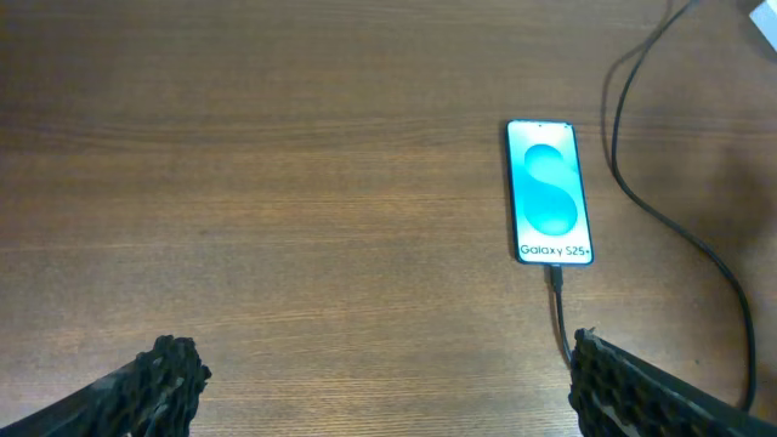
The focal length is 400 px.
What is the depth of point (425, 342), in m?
0.35
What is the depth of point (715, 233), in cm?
40.6
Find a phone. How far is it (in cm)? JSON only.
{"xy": [551, 228], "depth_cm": 38.3}
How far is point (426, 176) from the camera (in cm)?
40.2
